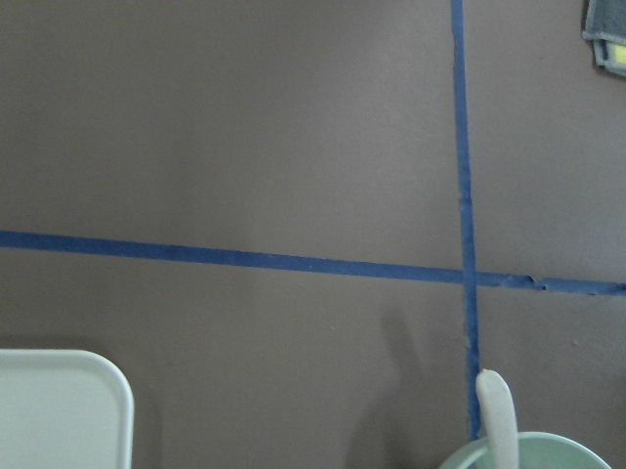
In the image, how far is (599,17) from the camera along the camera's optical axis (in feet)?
1.301

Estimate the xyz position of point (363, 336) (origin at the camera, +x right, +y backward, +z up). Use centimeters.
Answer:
(3.4, -31.5, -6.9)

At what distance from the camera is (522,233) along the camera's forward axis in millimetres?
346

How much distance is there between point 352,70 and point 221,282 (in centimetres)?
19.4

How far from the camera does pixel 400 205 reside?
0.339 metres

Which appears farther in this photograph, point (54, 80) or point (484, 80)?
point (484, 80)

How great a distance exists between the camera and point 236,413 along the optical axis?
295 millimetres

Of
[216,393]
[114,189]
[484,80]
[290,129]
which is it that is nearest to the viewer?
[216,393]

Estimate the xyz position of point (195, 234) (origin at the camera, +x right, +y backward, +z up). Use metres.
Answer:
(-0.082, -0.317, 0.002)

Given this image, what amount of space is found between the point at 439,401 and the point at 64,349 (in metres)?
0.250

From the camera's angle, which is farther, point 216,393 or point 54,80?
point 54,80

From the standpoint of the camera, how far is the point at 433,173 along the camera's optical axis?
1.140ft

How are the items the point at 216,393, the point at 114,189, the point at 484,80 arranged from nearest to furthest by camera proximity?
the point at 216,393, the point at 114,189, the point at 484,80

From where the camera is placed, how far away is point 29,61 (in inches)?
13.00

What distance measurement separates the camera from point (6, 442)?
27.5cm

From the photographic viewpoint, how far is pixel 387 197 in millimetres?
339

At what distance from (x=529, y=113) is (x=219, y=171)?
0.828ft

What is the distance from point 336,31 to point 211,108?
4.76 inches

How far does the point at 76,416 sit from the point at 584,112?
43.9cm

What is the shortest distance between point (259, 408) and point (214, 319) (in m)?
0.066

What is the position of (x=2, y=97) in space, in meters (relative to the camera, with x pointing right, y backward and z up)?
(-0.222, -0.322, 0.100)

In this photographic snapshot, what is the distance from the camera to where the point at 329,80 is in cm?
35.5

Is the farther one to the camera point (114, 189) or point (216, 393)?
point (114, 189)
